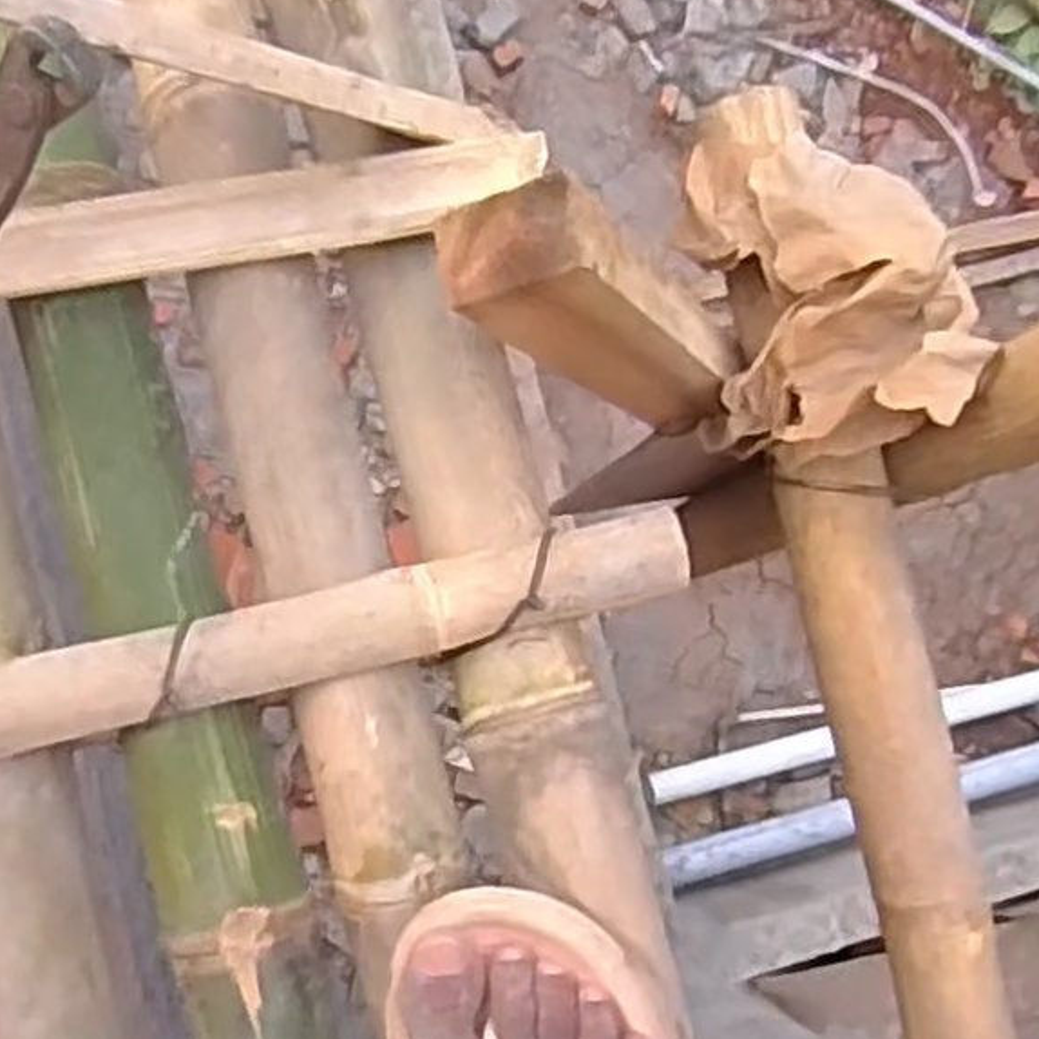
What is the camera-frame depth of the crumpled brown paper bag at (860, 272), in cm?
64.6
